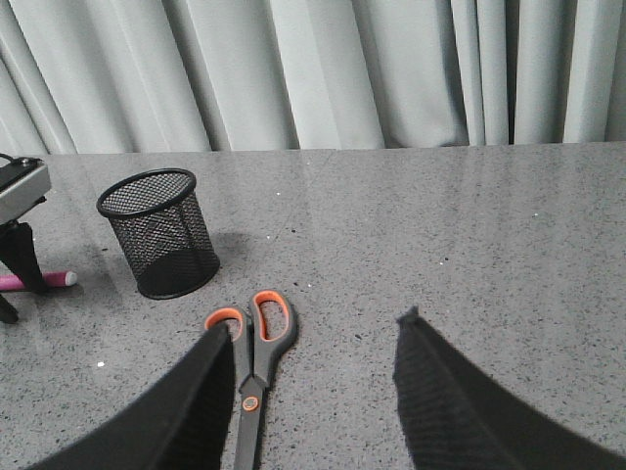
<question>The spot at pixel x=474, y=46 or the spot at pixel x=181, y=277, which one's closer? Use a full sentence.</question>
<answer>Between the spot at pixel x=181, y=277 and the spot at pixel x=474, y=46, the lens is nearest to the spot at pixel x=181, y=277.</answer>
<question>The spot at pixel x=432, y=415 or the spot at pixel x=340, y=168, which one's closer? Use a full sentence.</question>
<answer>Between the spot at pixel x=340, y=168 and the spot at pixel x=432, y=415, the lens is nearest to the spot at pixel x=432, y=415.</answer>
